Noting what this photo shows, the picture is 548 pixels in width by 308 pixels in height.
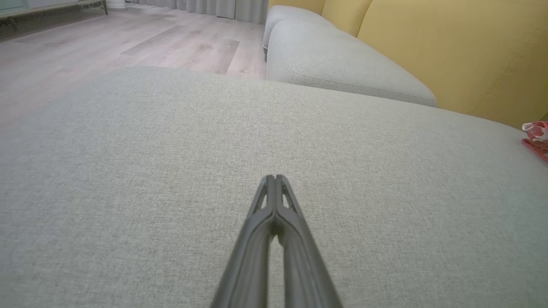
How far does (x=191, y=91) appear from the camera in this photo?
1.083 feet

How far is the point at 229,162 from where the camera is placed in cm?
21.8

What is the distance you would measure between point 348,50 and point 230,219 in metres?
0.93

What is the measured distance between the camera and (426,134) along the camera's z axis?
13.04 inches

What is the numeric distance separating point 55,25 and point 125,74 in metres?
2.42

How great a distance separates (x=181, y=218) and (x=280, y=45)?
3.134 ft

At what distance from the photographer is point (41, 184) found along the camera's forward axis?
0.17 metres

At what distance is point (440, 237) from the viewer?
7.68 inches

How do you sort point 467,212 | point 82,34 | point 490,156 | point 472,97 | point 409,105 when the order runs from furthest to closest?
point 82,34
point 472,97
point 409,105
point 490,156
point 467,212

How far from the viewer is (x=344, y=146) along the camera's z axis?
0.881 ft

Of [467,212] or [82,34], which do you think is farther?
[82,34]

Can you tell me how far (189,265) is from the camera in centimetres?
14.6

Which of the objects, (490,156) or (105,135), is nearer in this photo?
(105,135)

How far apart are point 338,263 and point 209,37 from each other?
250.2cm

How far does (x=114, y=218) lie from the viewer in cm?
16.1

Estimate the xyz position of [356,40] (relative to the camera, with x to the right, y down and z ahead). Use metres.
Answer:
(0.478, -0.709, 1.188)

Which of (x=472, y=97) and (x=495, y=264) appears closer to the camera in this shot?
(x=495, y=264)

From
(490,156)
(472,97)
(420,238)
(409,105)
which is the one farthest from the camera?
(472,97)

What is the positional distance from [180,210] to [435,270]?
223 millimetres

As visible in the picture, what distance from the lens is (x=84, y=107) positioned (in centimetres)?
26.4

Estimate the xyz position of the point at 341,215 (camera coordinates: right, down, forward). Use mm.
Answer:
(63, 49, 194)

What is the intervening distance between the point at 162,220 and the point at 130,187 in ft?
0.16

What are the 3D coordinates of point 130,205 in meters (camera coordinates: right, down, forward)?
(-0.118, 0.035, 0.170)
